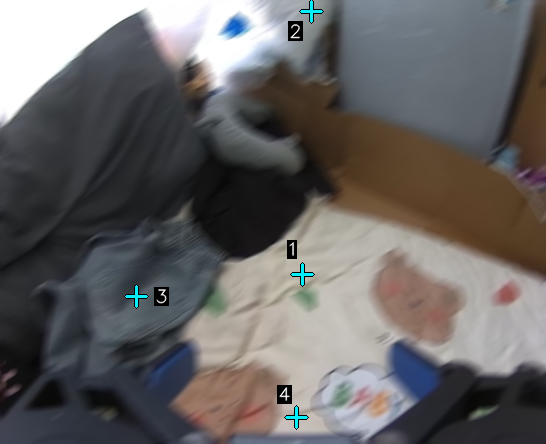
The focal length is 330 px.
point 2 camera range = 66.7cm
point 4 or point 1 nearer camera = point 4
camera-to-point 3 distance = 54.9cm
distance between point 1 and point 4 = 28.9cm
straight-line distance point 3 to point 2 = 72.6cm
